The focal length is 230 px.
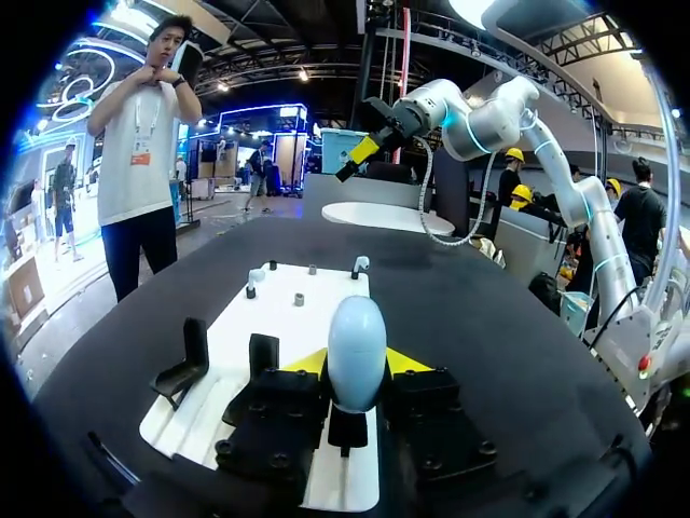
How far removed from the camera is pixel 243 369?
0.144 metres

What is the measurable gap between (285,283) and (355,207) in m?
0.902

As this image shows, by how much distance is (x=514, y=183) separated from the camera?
1.905m

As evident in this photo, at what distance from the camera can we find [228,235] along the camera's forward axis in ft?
1.555

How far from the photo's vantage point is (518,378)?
155 mm

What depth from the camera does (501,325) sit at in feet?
0.797

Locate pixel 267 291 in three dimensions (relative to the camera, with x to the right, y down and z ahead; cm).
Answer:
(-10.5, 3.3, 25.7)

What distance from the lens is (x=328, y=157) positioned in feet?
4.463

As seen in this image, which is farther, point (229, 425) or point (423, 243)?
point (423, 243)

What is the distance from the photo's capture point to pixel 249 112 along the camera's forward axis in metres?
4.989

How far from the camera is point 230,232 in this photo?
49.4 cm

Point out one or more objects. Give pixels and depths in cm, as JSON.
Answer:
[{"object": "white board", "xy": [292, 317], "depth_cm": 21.8}, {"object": "empty stand", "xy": [184, 362], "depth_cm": 11.9}]

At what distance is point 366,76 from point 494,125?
3.176 m

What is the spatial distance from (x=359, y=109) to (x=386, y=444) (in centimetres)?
46.1

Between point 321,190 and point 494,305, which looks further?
point 321,190

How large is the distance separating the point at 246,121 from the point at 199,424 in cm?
724.8

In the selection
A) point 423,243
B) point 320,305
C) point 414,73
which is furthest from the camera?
point 414,73

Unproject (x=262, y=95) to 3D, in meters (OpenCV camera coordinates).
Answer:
(-2.633, -4.779, 4.727)
